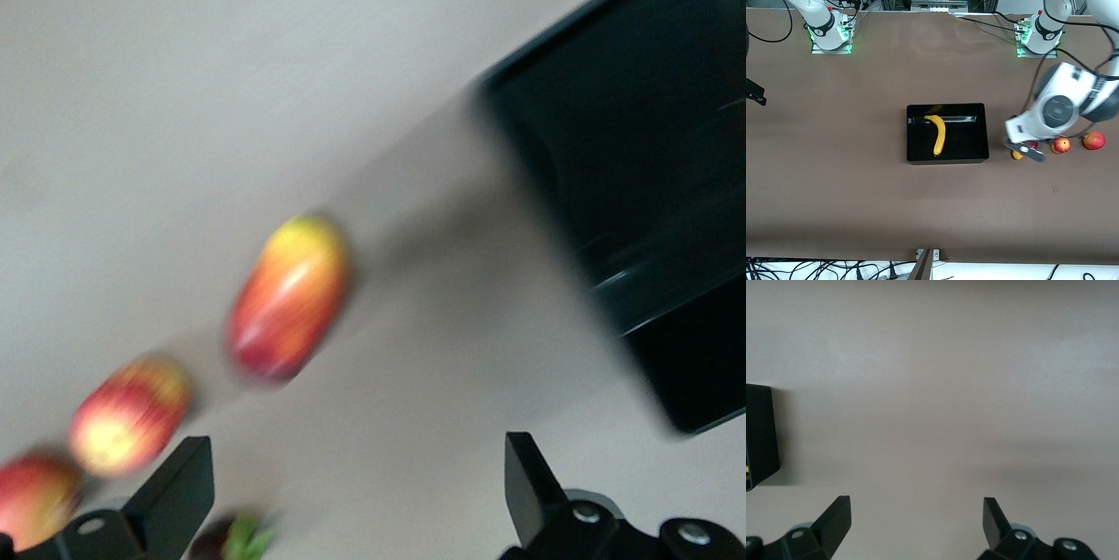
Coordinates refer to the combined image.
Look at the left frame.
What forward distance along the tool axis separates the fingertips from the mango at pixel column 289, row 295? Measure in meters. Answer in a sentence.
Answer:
To be level with the mango at pixel column 289, row 295, the gripper must still advance 0.148 meters.
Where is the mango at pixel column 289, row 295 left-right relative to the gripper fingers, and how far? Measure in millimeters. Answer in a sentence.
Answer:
The left/right gap between the gripper fingers and the mango at pixel column 289, row 295 measures 54 millimeters left.
